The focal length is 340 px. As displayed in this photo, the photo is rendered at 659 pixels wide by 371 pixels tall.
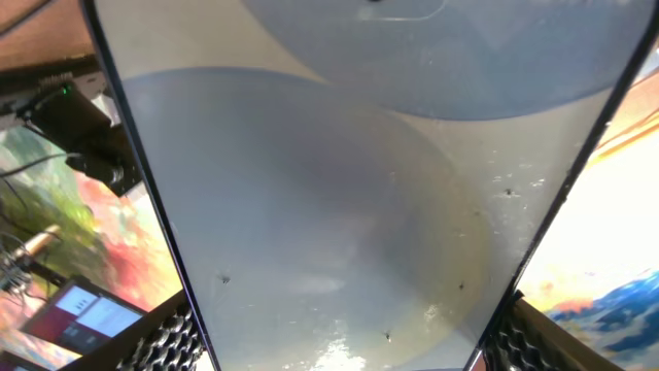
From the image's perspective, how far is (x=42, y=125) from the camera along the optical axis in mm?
365

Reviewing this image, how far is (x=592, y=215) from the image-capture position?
3.827ft

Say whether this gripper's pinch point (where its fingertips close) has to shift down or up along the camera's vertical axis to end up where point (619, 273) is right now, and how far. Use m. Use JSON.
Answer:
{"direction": "down", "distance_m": 0.309}

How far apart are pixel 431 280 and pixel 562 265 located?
1.524 metres

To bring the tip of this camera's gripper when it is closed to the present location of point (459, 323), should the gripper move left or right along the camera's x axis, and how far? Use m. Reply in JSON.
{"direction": "right", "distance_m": 0.032}

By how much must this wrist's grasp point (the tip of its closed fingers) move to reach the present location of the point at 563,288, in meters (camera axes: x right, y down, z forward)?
(0.946, 0.377, 1.247)

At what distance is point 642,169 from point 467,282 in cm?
139.2

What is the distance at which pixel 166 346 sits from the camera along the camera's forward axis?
0.073 m

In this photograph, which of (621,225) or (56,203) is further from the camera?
(56,203)

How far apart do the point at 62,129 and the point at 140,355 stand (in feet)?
1.356

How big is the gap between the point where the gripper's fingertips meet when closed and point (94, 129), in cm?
40.8

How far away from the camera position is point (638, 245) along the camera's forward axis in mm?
1235

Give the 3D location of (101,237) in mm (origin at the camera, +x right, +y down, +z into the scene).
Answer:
(-1010, 224, 1461)

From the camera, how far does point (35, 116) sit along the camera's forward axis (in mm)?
364

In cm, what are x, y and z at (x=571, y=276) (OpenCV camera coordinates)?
(95.8, 35.7, 131.4)

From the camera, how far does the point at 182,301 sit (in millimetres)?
81

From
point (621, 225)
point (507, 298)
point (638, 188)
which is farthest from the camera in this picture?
point (621, 225)

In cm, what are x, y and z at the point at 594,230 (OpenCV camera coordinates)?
(95.6, 15.8, 119.9)

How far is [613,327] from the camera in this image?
4.807 feet

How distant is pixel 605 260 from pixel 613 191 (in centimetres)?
33.2

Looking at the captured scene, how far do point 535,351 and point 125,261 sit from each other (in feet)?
5.886

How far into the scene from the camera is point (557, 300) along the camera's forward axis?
137.8 centimetres

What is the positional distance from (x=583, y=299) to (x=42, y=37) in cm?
180.6

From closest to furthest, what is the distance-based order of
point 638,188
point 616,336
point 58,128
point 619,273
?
point 58,128 → point 638,188 → point 619,273 → point 616,336

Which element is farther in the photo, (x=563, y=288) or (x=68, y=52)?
(x=563, y=288)

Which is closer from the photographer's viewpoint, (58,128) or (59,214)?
(58,128)

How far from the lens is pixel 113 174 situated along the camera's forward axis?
0.372 m
